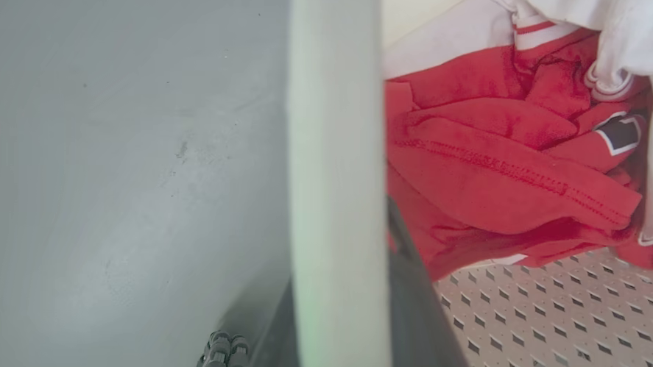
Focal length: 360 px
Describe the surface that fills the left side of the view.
It is a smooth, plain grey surface with a few faint marks on it.

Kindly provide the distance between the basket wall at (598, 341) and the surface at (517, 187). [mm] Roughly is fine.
~94 mm

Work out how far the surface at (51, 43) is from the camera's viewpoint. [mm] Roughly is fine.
That's 208 mm.

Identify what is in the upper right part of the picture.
It is crumpled red fabric with some white fabric, which looks like clothing.

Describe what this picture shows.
A blurry pale vertical bar runs down the middle of the view, with a plain grey surface on the left and crumpled red and white fabric by a perforated light-coloured panel on the right.

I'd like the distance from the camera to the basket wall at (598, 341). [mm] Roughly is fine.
Its depth is about 173 mm.

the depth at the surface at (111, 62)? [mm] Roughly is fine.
That's 212 mm.

